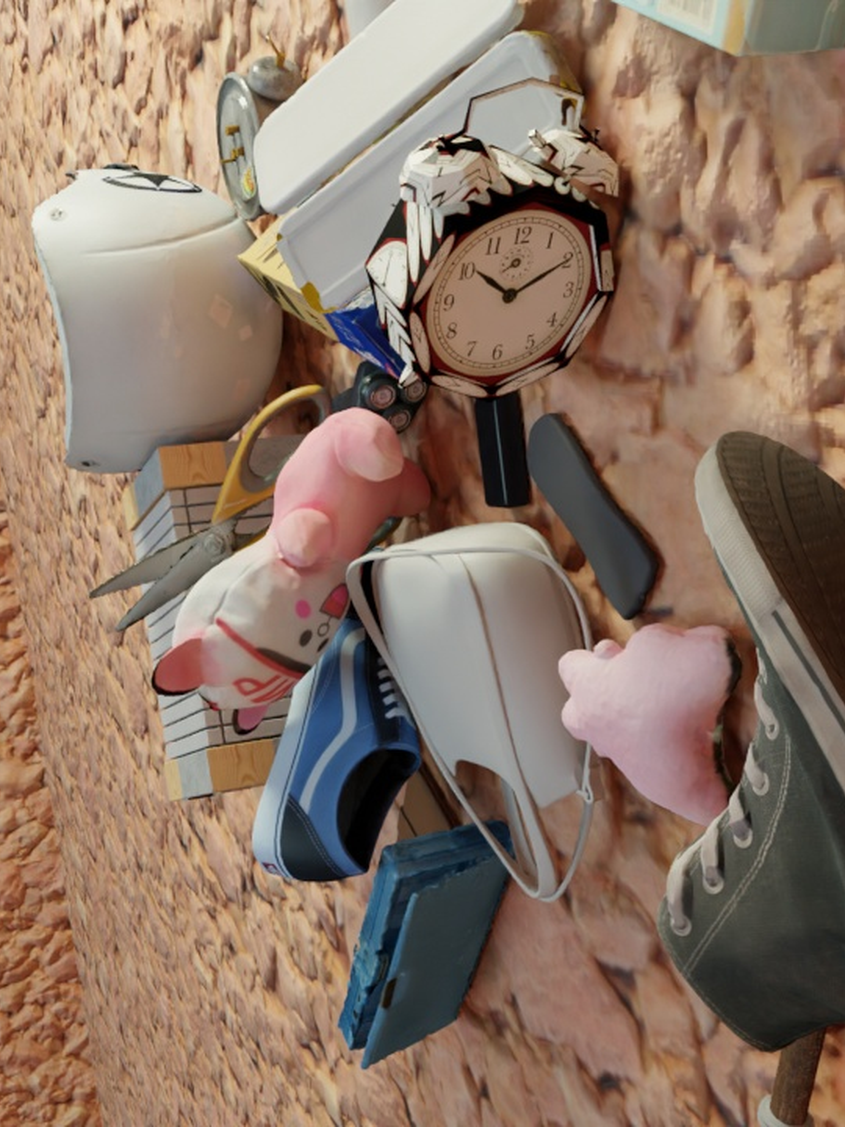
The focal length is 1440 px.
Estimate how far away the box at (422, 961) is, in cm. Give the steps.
Edge pixels: (454, 827), (391, 1054)
True span across the view ≈ 15.9 cm
Apparent span = √((454 − 391)² + (1054 − 827)²) = 236 px
Depth = focal length × true span / apparent span = 1440 × 15.9 / 236 = 97.0 cm
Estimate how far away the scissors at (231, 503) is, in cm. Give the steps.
Edge pixels: (115, 631), (404, 389)
True span across the view ≈ 25.5 cm
Apparent span = √((404 − 115)² + (631 − 389)²) = 377 px
Depth = focal length × true span / apparent span = 1440 × 25.5 / 377 = 97.4 cm
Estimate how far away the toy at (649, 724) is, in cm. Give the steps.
Edge pixels: (696, 626), (696, 824)
True span across the view ≈ 9.4 cm
Apparent span = 824 − 626 = 198 px
Depth = focal length × true span / apparent span = 1440 × 9.4 / 198 = 68.4 cm
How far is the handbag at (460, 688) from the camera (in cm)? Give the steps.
Edge pixels: (388, 547), (563, 893)
True span across the view ≈ 22.0 cm
Apparent span = √((563 − 388)² + (893 − 547)²) = 388 px
Depth = focal length × true span / apparent span = 1440 × 22.0 / 388 = 81.6 cm
